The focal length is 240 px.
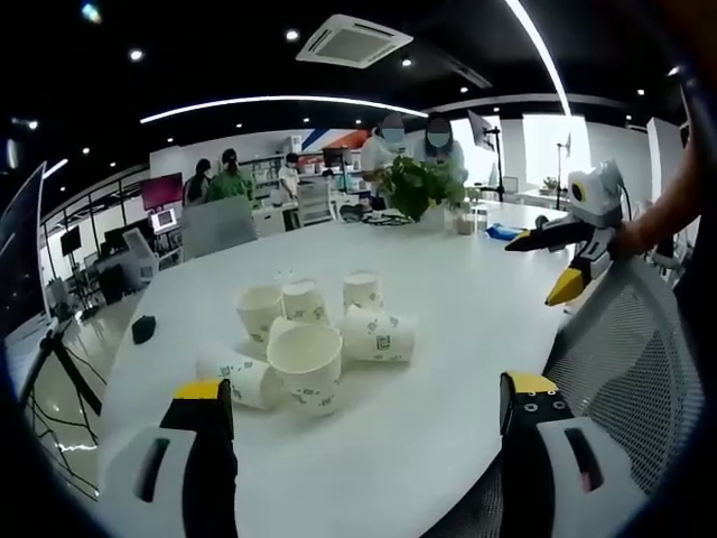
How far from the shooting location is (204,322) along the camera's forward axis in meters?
0.408

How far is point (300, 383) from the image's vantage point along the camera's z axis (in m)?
0.186

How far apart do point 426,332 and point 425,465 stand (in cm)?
20.9

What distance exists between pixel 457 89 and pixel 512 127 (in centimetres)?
158.4

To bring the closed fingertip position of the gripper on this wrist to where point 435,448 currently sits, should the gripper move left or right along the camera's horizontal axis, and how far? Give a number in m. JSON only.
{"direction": "right", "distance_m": 0.069}

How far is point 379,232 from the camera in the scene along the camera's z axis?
97.0 centimetres

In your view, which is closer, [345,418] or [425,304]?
[345,418]

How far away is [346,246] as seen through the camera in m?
0.819

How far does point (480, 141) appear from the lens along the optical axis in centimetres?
178.1

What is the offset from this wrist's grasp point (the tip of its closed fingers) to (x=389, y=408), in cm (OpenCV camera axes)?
(2.9, 10.1, 9.8)

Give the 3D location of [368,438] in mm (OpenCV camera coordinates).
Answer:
(3, 167, 189)

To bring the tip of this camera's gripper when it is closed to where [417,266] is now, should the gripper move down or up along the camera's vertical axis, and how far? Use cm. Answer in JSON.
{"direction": "up", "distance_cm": 5.5}

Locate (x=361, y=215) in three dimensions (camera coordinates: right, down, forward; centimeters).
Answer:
(-1.7, -28.0, 124.8)

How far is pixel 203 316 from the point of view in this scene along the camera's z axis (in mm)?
430

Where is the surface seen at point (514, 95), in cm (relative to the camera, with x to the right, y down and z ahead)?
(298.7, -342.1, 304.0)

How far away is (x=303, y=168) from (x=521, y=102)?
546.1 centimetres

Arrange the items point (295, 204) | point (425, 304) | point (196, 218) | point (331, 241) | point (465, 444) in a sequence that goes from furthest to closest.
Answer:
1. point (295, 204)
2. point (196, 218)
3. point (331, 241)
4. point (425, 304)
5. point (465, 444)

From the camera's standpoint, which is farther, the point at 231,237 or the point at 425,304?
the point at 231,237

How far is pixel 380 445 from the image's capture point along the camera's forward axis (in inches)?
7.08

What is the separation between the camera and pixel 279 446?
178mm

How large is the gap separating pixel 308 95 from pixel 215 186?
2.527 meters

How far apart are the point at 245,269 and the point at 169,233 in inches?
92.82

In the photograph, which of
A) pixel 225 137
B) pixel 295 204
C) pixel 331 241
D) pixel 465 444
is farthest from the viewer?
pixel 225 137

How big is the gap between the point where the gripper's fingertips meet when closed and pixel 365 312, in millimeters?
165

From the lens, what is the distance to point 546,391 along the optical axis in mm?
71

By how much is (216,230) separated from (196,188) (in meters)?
1.164

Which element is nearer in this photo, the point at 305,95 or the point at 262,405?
the point at 262,405
